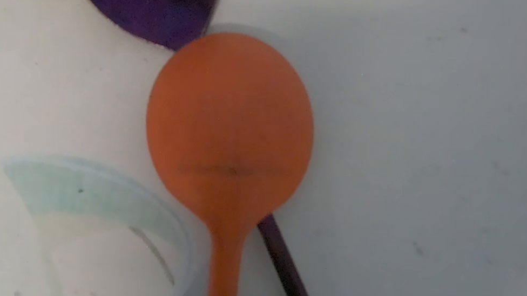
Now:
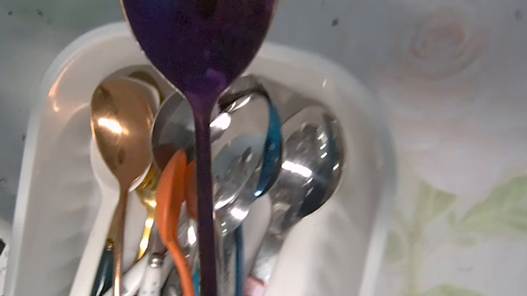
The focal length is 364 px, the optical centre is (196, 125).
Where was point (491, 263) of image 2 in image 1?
out of view
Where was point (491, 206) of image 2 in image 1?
out of view
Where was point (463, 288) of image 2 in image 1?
out of view
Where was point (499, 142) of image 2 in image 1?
out of view
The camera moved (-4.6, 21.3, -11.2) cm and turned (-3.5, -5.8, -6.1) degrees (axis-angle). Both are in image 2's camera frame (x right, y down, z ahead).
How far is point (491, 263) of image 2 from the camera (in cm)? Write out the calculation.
Match in image 1: out of view, so can't triangulate
Depth by eye: about 20.0 cm
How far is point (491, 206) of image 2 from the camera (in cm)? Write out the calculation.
Match in image 1: out of view, so can't triangulate
Depth by eye: about 19.9 cm
